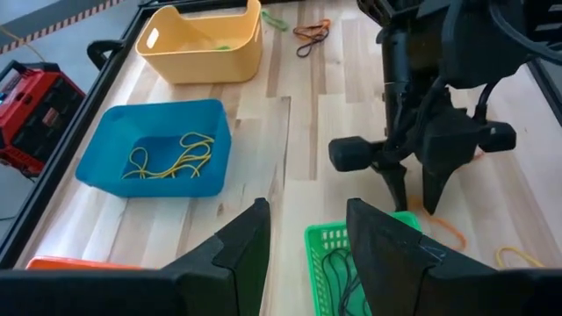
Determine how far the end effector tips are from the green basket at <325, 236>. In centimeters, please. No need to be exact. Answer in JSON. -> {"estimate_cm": 21}
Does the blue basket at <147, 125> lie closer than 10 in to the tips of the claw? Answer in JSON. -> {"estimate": false}
